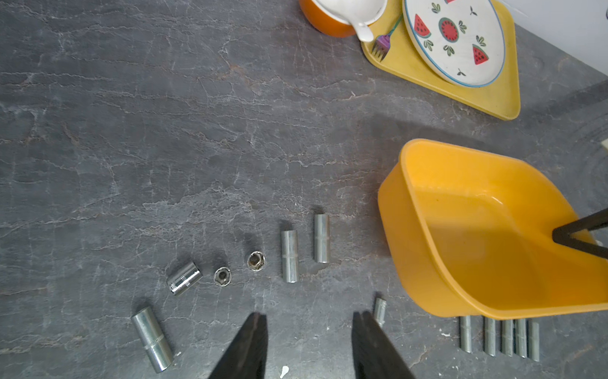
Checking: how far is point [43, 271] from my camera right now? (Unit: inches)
8.1 inches
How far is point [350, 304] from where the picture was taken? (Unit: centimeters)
28.2 centimeters
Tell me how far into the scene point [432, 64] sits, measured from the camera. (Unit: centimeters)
35.1 centimeters
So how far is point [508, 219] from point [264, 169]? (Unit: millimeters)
337 millimeters
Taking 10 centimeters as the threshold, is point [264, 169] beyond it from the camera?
yes
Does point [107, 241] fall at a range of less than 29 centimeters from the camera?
yes
